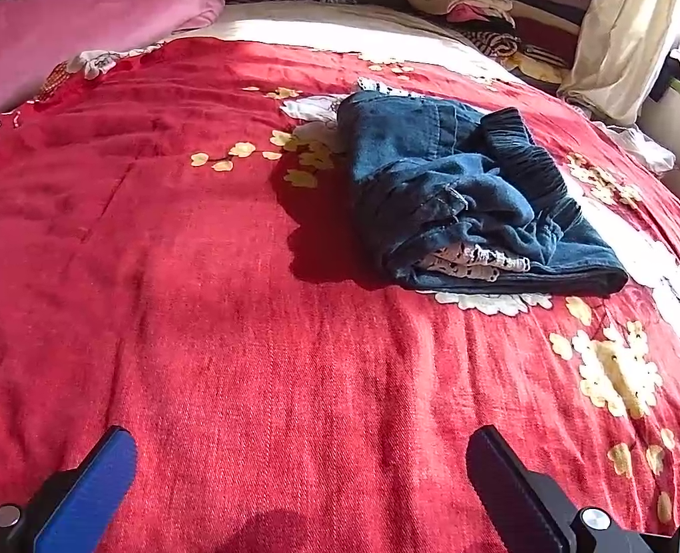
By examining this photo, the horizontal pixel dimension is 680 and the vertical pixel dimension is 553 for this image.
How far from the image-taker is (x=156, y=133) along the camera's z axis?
0.957 feet

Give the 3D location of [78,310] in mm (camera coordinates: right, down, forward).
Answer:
(-125, 14, 168)

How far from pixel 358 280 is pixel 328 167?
117 millimetres

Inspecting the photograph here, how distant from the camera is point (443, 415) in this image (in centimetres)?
16.2

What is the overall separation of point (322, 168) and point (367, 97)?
6.7cm

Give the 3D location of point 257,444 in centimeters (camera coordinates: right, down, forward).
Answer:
(-3.0, 6.2, 14.1)

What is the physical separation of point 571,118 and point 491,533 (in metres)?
0.668

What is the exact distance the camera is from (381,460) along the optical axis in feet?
0.471

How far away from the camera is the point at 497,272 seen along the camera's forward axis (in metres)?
0.219

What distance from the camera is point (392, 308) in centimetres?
19.5

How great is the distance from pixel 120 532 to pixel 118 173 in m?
0.239

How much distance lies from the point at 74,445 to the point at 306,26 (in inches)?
36.81

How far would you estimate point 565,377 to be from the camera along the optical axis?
18.5 cm

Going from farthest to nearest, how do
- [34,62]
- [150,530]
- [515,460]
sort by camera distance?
[34,62] → [150,530] → [515,460]

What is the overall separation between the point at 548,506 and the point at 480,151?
0.232 metres

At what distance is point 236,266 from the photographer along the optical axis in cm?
20.4

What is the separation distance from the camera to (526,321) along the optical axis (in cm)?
20.6

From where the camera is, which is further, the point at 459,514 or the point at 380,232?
the point at 380,232

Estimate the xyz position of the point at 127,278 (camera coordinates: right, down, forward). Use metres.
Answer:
(-0.107, -0.001, 0.188)

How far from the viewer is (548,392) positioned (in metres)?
0.177

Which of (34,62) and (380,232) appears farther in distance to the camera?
(34,62)

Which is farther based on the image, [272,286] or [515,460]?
[272,286]

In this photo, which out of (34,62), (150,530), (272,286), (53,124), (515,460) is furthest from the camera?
(34,62)
